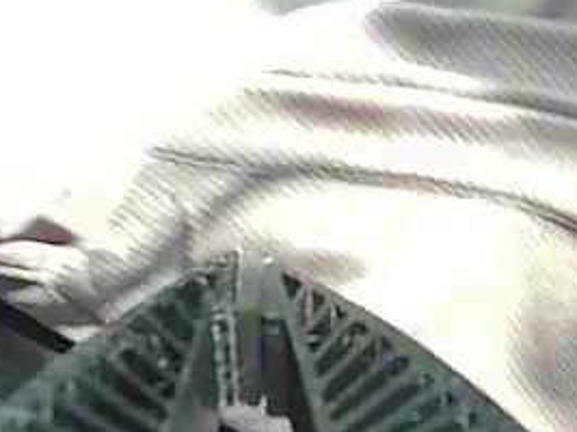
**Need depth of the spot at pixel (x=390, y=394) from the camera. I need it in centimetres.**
9.7 cm

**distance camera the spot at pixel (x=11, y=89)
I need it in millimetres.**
162 mm

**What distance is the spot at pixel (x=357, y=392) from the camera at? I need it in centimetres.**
9.8 cm

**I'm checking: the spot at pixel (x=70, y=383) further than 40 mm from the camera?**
Yes

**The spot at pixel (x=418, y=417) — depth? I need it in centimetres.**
9.4 cm

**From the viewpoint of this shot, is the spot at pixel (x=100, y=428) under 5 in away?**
Yes

